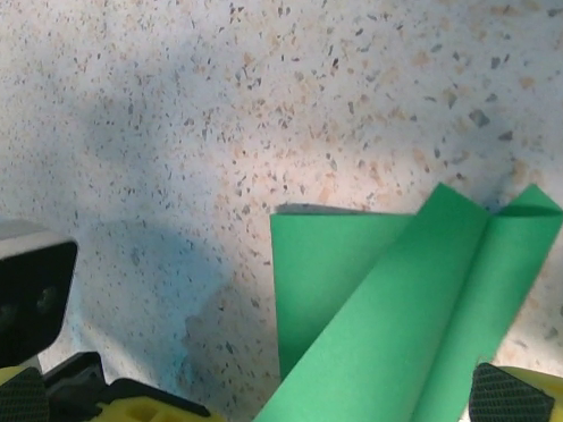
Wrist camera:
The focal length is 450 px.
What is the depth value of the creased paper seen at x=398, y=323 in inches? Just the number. 4.4
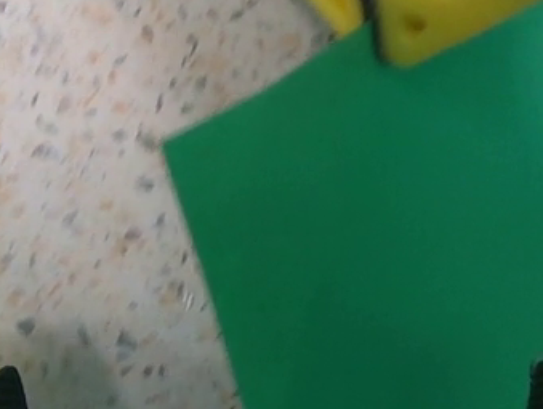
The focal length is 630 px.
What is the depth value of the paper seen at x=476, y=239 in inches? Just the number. 5.4
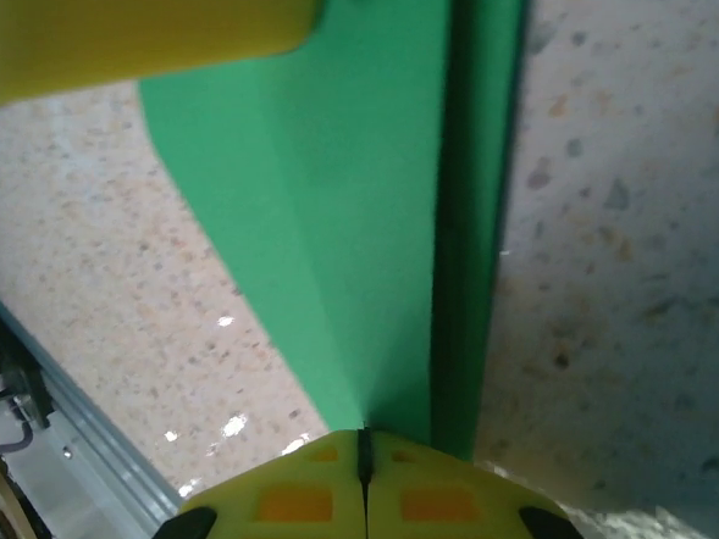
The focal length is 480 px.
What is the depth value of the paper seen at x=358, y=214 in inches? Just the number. 3.2
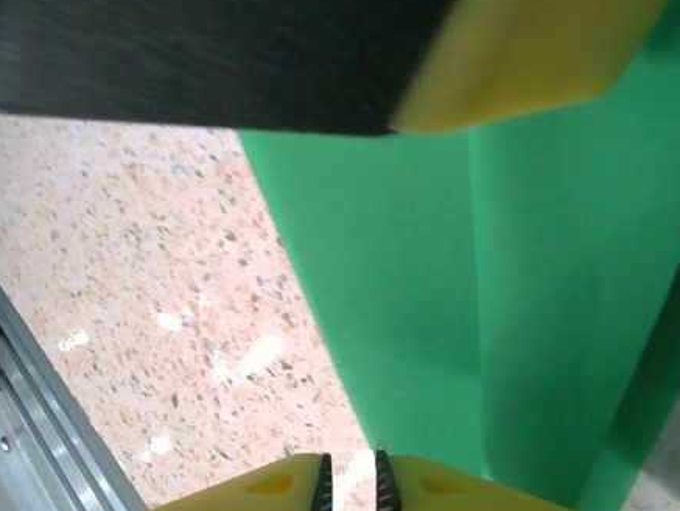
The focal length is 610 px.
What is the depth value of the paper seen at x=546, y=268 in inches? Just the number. 3.9
